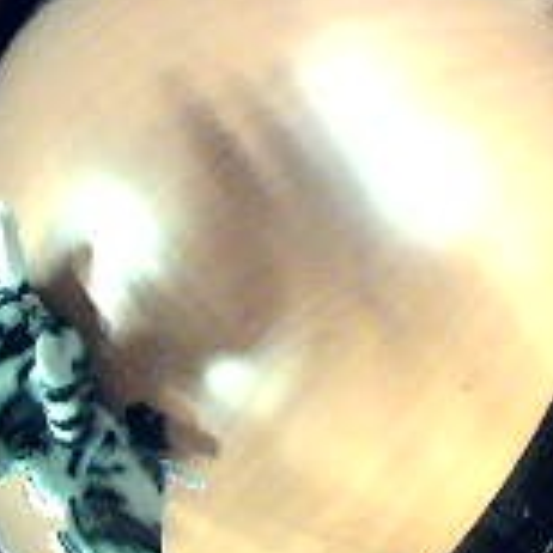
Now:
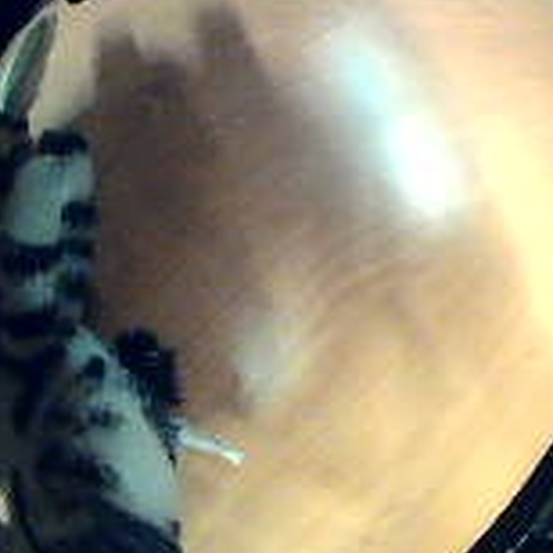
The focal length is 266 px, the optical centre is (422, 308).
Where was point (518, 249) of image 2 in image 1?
[438, 294]
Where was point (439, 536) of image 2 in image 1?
[405, 546]
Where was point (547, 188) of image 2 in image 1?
[468, 229]
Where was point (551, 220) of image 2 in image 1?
[476, 258]
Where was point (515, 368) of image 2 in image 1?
[452, 397]
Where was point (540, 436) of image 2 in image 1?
[500, 453]
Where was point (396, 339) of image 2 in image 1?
[325, 387]
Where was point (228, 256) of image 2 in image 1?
[194, 343]
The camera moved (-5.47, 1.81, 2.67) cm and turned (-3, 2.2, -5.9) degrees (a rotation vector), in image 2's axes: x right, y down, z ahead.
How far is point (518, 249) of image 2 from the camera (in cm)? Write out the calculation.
In image 1: (438, 294)
Lens distortion: small
Without the rotation = (438, 294) rotated by (3, -2.2, 5.9) degrees = (430, 281)
Disparity in x = 430 - 518 = -88 px
Pixels from centre = 430 - 422 = 8 px
Depth = (focal length * move right - pixels from centre * move ahead) / disparity = (266 * (-5.47) - 8 * 2.67) / (-88) = (-1455.02 - 21.36) / (-88) = -1476.38 / (-88) = 16.8 cm
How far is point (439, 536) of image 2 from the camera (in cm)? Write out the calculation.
In image 1: (405, 546)
Lens distortion: too large to triangulate
Depth by eye ≈ 16.2 cm
